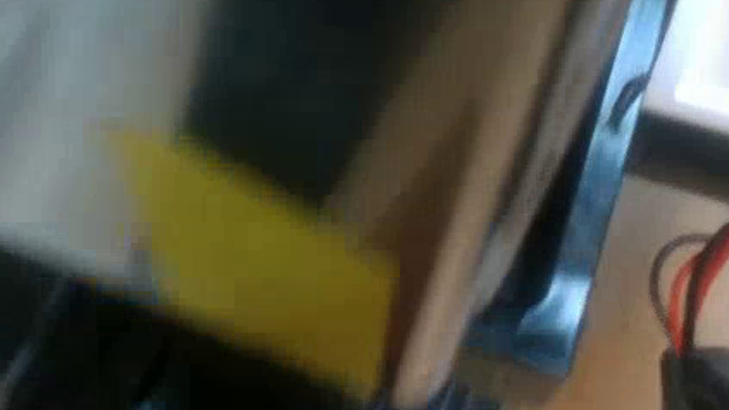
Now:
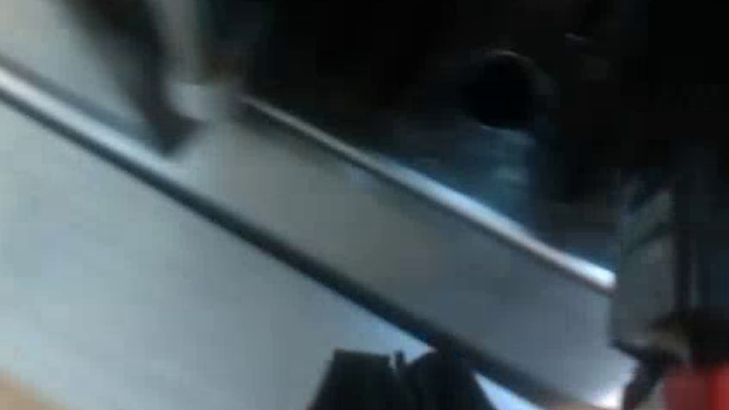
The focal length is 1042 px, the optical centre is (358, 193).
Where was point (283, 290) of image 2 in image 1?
out of view
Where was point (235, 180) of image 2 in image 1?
out of view
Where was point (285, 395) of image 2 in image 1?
out of view
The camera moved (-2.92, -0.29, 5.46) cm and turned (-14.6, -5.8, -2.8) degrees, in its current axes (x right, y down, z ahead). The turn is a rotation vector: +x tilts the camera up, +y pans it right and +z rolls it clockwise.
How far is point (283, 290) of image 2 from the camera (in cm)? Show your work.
Same point in image 1: out of view, so can't triangulate
Estimated depth ~ 22.9 cm
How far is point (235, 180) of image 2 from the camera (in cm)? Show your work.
Same point in image 1: out of view, so can't triangulate
Estimated depth ~ 23.3 cm
